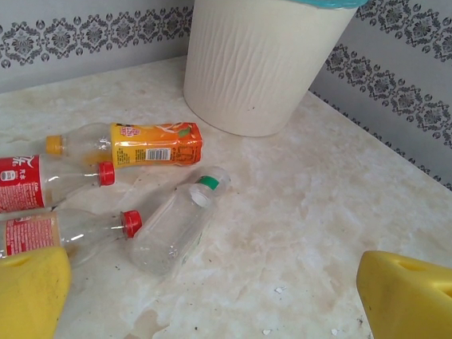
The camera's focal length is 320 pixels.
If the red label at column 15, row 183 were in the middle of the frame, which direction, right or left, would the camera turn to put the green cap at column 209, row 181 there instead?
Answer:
right
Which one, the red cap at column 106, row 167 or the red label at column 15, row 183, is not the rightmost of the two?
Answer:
the red label
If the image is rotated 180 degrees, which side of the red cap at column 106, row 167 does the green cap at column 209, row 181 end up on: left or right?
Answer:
left
